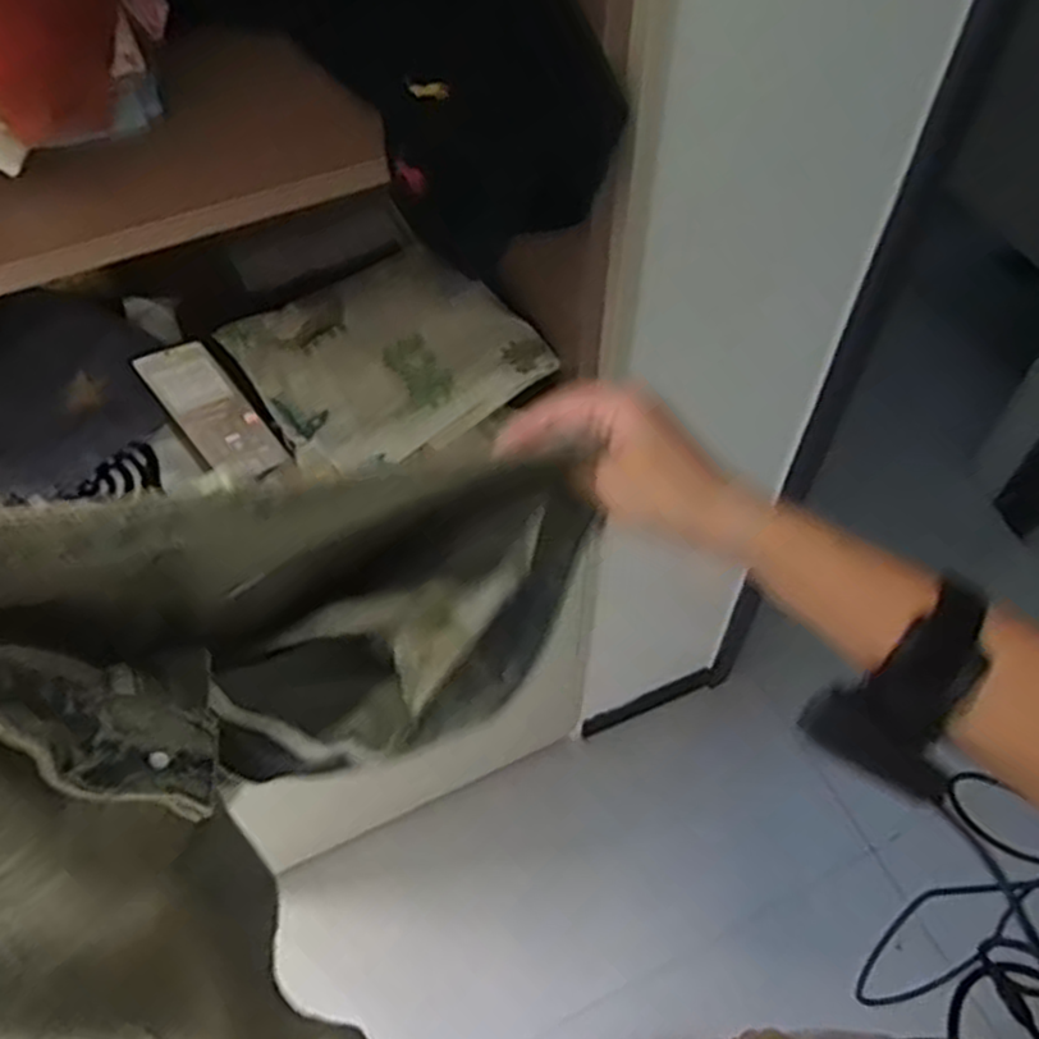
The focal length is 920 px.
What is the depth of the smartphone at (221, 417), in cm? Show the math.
Edge pixels: (161, 349), (258, 478)
Real size parallel to the image plane ~ 15.0 cm
Size in the image = sqrt((258 - 161)**2 + (478 - 349)**2) = 161 px
Depth = focal length * real size / size in the image = 920 * 15.0 / 161 = 85.7 cm
